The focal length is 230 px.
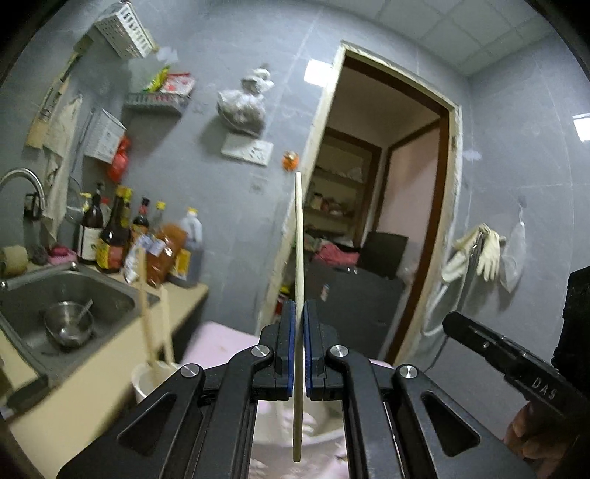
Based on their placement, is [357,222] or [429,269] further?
[357,222]

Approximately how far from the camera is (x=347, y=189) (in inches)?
86.07

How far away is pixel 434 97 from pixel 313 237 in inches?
61.21

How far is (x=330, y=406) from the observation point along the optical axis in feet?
0.559

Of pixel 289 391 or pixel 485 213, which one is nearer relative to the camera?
pixel 289 391

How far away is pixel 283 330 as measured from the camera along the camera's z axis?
0.311 ft

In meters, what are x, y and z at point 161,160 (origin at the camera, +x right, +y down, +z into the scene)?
(-0.504, -0.329, 0.690)

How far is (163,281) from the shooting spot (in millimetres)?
618

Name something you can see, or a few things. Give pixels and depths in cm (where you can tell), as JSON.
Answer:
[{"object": "white utensil holder", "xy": [154, 380], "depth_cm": 13.7}, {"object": "bowl", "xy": [68, 324]}, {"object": "open doorway", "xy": [368, 221], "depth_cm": 206.8}, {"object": "steel sink", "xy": [73, 306]}, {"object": "pale wooden chopstick", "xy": [298, 258]}]

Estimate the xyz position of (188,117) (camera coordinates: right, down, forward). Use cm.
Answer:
(-41.3, -50.0, 68.7)

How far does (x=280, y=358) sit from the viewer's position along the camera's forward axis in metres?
0.078

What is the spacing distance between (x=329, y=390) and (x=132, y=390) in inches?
12.70

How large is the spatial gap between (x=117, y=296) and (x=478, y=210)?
4.773ft

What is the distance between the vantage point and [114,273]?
53.2 centimetres

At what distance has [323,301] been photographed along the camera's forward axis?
50.45 inches

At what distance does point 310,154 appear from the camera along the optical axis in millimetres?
784

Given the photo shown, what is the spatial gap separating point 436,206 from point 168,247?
1.179 meters

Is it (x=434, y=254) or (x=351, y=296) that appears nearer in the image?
(x=434, y=254)
